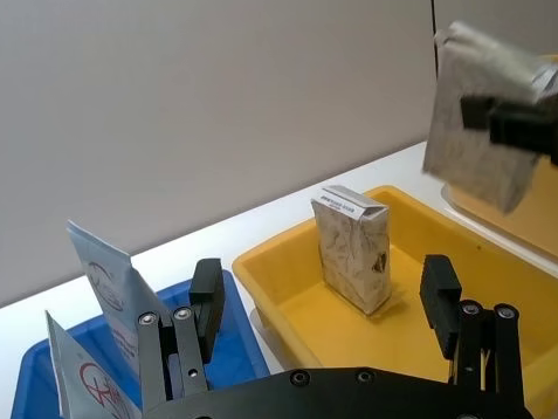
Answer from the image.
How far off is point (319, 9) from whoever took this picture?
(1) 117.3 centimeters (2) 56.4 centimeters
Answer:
(2)
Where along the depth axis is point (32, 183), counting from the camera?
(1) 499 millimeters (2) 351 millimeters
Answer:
(1)
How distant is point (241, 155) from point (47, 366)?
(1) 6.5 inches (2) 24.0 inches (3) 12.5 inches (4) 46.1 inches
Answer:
(3)
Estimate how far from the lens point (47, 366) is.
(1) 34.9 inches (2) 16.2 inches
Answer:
(2)
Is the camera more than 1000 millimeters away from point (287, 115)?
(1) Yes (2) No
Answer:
(2)
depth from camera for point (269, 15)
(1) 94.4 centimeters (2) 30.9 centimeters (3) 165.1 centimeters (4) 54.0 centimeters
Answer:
(4)
